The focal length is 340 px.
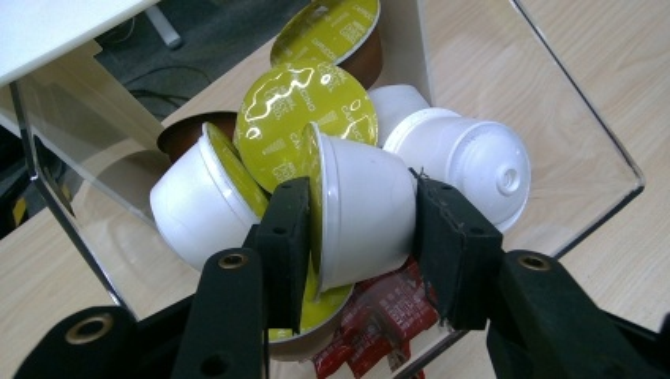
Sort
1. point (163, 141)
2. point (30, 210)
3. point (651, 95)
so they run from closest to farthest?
point (163, 141)
point (651, 95)
point (30, 210)

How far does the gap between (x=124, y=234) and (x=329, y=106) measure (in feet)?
1.105

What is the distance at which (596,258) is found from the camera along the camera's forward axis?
0.263 m

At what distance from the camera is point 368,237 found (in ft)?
0.289

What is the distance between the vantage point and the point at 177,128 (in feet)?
0.542

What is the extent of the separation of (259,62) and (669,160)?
43.4cm

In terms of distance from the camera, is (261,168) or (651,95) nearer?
(261,168)

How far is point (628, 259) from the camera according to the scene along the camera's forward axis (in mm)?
259

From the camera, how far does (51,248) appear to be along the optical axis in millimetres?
375

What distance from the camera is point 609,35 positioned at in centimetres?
35.7

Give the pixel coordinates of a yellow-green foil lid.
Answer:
[315, 180]

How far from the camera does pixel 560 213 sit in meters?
0.284

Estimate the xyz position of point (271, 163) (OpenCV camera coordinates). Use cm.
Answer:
(-2.0, -0.8, 10.9)

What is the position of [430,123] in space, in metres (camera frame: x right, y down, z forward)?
(0.035, -0.023, 0.122)

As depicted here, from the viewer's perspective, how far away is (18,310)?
0.348 metres

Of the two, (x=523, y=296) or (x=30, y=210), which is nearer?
(x=523, y=296)

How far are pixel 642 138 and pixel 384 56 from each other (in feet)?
0.950

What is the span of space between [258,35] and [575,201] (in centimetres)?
140.2
